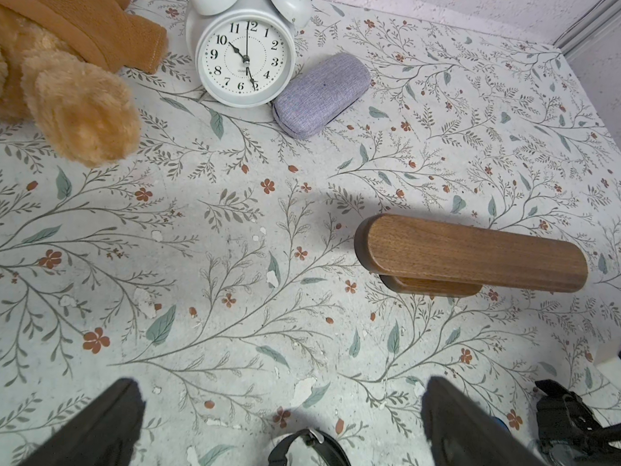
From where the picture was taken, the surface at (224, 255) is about 0.284 metres away.
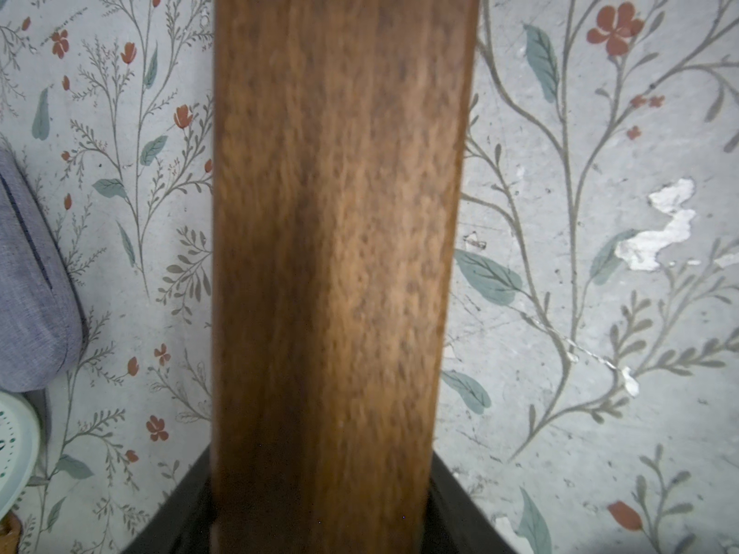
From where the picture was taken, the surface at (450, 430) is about 0.137 metres away.
